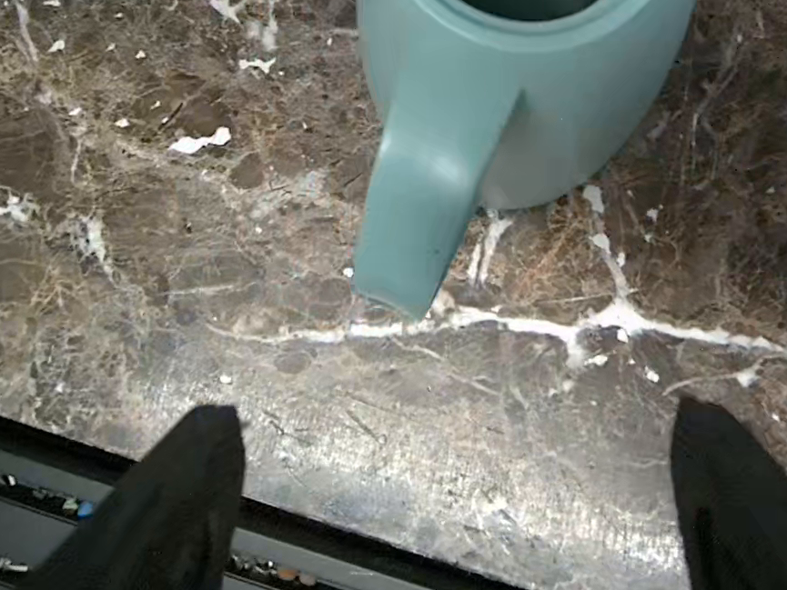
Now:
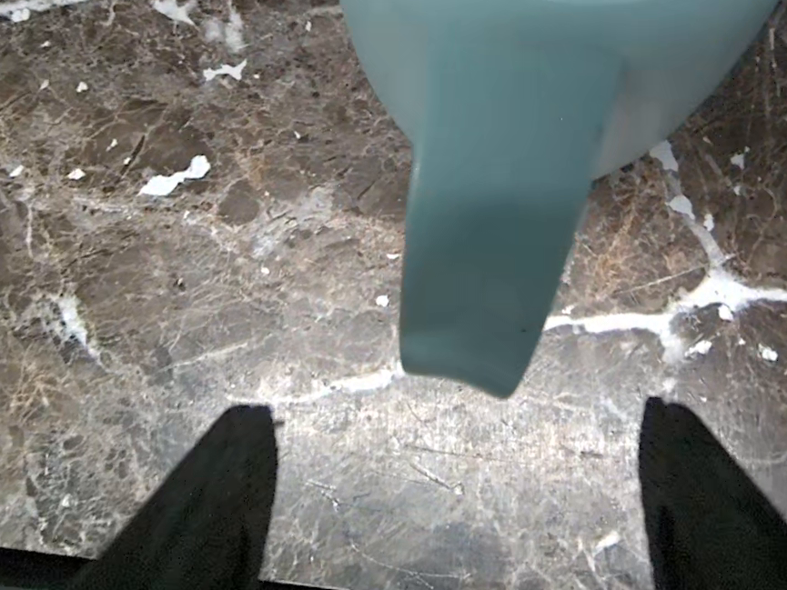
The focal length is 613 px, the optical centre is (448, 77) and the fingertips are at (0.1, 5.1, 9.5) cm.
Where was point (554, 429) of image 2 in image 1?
[468, 404]
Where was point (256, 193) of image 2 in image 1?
[262, 165]
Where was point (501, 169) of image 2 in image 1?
[427, 151]
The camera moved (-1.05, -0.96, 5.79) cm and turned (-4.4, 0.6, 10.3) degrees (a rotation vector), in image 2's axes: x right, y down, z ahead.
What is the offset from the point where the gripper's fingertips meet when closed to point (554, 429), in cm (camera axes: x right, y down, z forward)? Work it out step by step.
In image 1: (468, 404)
Lens distortion: small
Without the rotation = (468, 404) rotated by (4.4, -0.6, -10.3) degrees = (513, 338)
Parallax in y = 338 − 429 = -91 px
Pixels from centre = 338 − 77 = 261 px
Depth = (focal length × move down − pixels from centre × move ahead) ÷ parallax = (613 × (-0.96) − 261 × 5.79) ÷ (-91) = (-588.48 − 1511.19) ÷ (-91) = -2099.67 ÷ (-91) = 23.1 cm
Right of the camera ≈ 4.0 cm
Down from the camera ≈ 12.4 cm
Offset = (right, down, depth) − fingertips = (4.0, 12.4, 23.1) − (0.1, 5.1, 9.5) = (3.9, 7.3, 13.6) cm
Is that point where the fingertips would close? no
